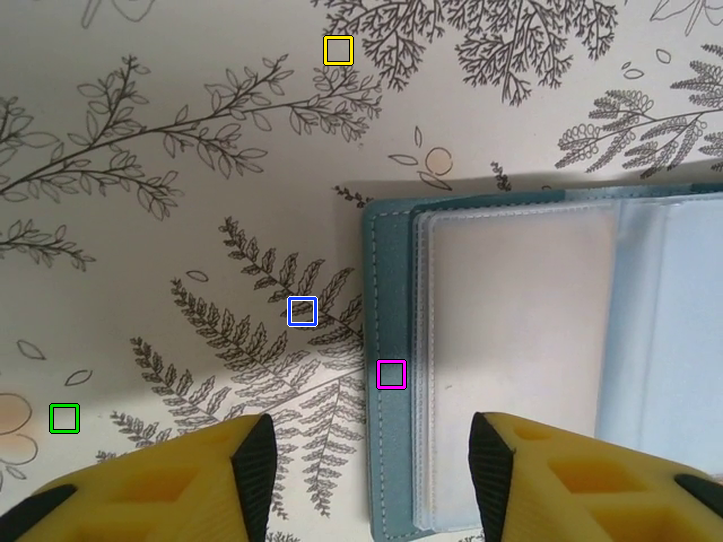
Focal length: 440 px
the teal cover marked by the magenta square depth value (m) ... 0.118
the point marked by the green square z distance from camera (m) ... 0.110
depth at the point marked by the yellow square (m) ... 0.104
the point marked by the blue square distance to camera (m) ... 0.117
